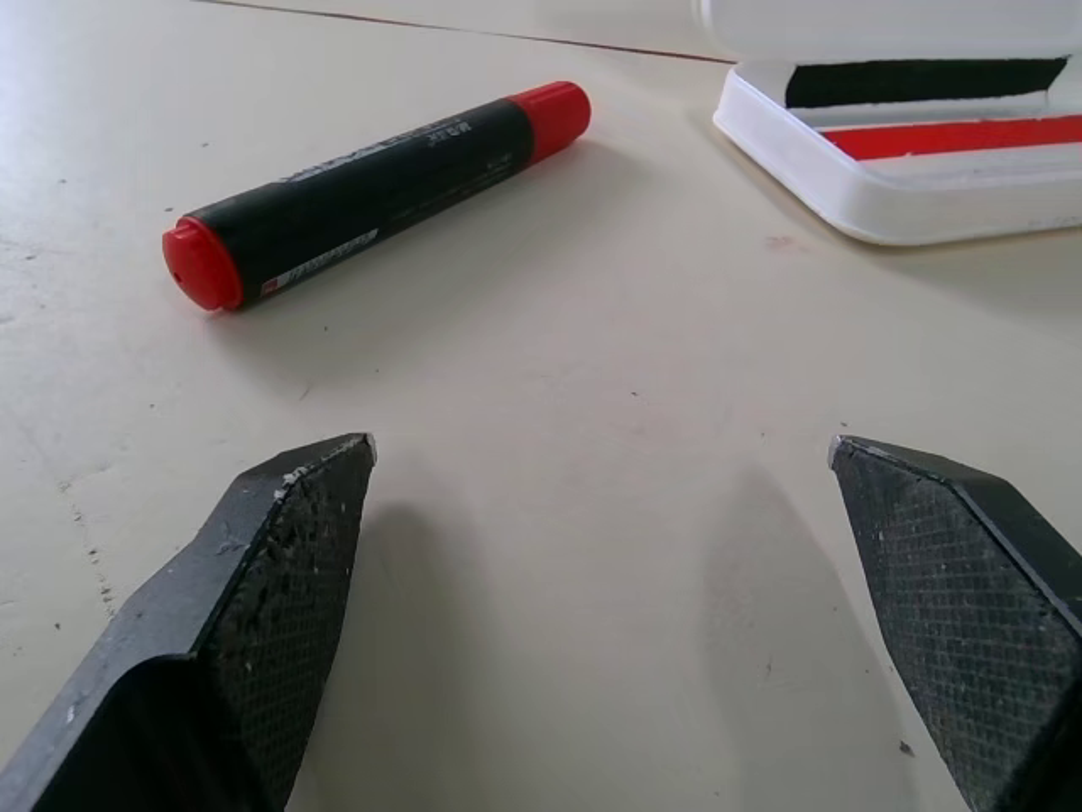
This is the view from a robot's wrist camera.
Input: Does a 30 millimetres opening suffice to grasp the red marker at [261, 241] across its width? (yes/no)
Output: yes
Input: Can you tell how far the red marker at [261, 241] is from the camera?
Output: Looks like 5.1 inches.
